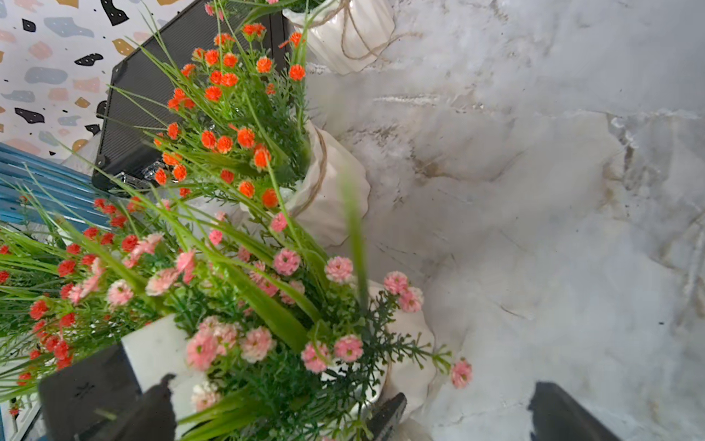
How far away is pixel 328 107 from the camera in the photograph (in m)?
0.39

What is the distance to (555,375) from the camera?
0.23m

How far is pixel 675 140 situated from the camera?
0.23m

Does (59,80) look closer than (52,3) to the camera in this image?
No

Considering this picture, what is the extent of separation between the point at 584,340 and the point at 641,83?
16.5cm

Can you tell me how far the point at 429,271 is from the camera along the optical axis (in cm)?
28.5

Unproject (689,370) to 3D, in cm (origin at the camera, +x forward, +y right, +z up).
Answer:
(19.9, 17.9, -7.3)

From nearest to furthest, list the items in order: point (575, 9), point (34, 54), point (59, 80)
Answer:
point (575, 9), point (34, 54), point (59, 80)

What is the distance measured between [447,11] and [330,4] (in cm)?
11.6

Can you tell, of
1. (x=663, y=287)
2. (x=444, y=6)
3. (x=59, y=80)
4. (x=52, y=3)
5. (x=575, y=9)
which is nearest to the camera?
(x=663, y=287)

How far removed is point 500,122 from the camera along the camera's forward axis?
28.7 centimetres

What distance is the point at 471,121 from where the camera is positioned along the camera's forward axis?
30.0 cm

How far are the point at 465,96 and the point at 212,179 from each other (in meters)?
0.21

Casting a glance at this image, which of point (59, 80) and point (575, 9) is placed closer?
point (575, 9)

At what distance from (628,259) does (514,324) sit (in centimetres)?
7.7

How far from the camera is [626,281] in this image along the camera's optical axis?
0.728ft

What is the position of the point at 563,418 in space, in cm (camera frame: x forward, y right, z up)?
(8.5, 4.7, -4.1)

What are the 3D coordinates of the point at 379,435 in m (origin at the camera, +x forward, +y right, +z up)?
(0.184, 0.013, -0.095)

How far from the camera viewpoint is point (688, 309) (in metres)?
0.20

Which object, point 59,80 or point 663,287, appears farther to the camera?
point 59,80

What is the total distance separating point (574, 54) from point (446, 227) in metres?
0.16

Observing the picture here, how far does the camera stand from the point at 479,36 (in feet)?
1.04

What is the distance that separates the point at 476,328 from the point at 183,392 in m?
0.19
